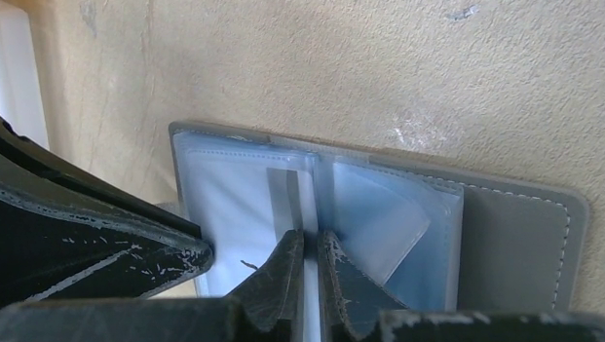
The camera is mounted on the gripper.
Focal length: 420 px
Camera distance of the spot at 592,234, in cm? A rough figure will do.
About 10 cm.
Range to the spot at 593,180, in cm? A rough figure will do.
About 10 cm.
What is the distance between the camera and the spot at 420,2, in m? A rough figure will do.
About 0.11 m.
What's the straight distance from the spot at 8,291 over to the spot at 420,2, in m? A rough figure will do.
About 0.15 m.
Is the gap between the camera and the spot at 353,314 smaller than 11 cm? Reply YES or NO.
YES.
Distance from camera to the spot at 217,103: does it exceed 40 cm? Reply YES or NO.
NO.
